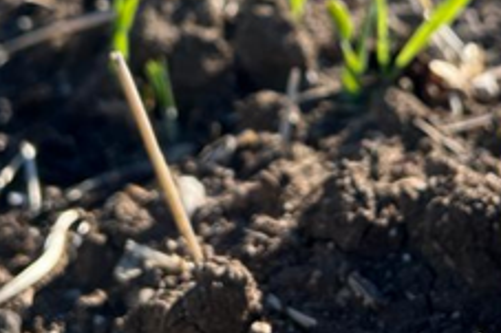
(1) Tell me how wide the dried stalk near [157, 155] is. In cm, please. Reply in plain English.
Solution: My estimate is 0.4 cm.
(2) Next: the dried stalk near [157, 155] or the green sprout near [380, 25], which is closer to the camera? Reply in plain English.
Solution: Should be the dried stalk.
